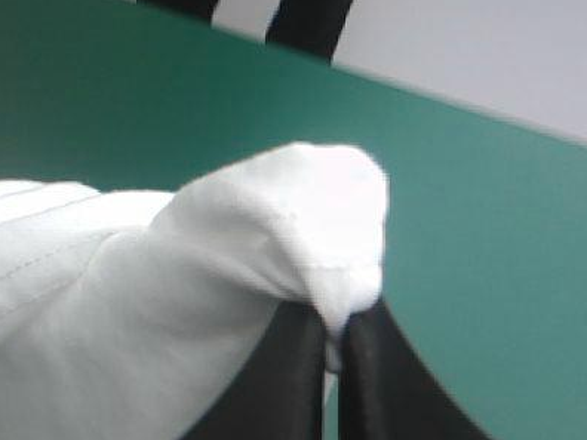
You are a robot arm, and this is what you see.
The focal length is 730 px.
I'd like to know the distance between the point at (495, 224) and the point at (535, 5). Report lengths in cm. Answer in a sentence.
Measured point to point, the point at (495, 224) and the point at (535, 5) are 161.9cm apart.
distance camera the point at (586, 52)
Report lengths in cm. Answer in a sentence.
The point at (586, 52) sits 196.0cm from the camera.
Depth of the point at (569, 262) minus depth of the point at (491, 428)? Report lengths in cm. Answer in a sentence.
Taking the point at (491, 428) as the reference, the point at (569, 262) is farther away by 8.6cm.
